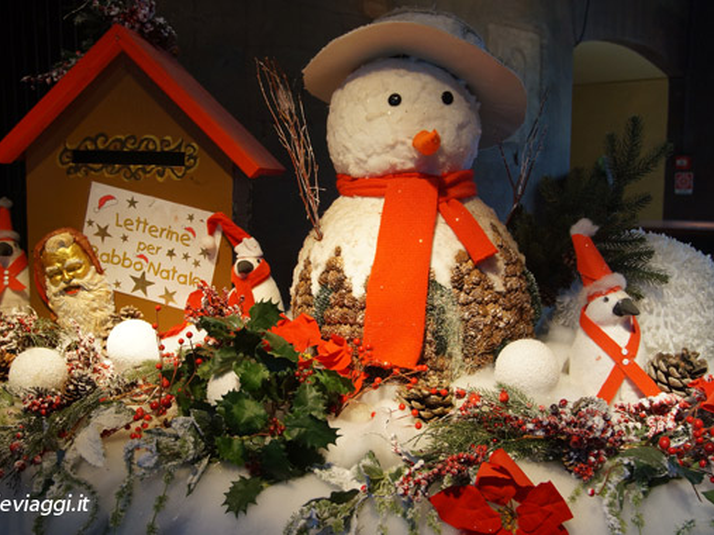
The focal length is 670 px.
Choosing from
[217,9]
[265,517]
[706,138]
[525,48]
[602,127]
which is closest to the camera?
[265,517]

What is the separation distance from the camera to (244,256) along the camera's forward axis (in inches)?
56.6

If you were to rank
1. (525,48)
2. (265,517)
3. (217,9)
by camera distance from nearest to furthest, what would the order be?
1. (265,517)
2. (217,9)
3. (525,48)

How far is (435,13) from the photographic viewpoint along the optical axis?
1360 mm

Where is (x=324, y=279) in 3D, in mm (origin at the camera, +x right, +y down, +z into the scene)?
(-64, 24, 1312)

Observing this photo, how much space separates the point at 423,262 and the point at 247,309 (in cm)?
41

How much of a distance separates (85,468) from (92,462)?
49 millimetres

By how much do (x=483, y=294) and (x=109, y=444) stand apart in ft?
2.36

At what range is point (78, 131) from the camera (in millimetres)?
1584

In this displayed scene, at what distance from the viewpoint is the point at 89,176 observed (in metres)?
1.59

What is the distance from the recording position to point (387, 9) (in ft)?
7.77

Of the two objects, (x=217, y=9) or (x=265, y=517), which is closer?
(x=265, y=517)

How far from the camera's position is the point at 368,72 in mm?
1355

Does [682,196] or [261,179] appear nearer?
[261,179]

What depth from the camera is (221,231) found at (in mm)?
1475

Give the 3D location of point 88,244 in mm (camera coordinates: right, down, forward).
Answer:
(-623, -54, 1546)

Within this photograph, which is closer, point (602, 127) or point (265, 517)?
point (265, 517)

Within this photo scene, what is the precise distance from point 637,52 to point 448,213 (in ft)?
9.21

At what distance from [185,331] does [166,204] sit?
0.30 m

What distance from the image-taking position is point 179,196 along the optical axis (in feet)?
4.95

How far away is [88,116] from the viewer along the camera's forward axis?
157 centimetres

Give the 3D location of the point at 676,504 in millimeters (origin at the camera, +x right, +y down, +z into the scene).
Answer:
(437, 325, 919)

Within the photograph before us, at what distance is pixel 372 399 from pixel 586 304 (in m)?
0.44
